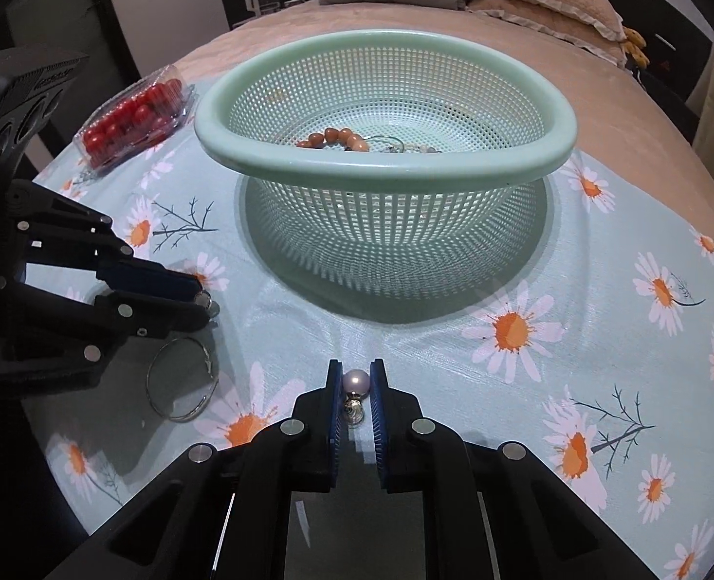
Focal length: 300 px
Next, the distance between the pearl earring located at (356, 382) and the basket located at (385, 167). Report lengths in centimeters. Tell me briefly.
The distance is about 8.0 centimeters.

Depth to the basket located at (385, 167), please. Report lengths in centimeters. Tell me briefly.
Roughly 8.1 centimeters.

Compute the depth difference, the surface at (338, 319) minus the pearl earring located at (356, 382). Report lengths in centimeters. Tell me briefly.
Around 2.9 centimeters, I think.

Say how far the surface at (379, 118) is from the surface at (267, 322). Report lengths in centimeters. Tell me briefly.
It's about 19.4 centimeters.

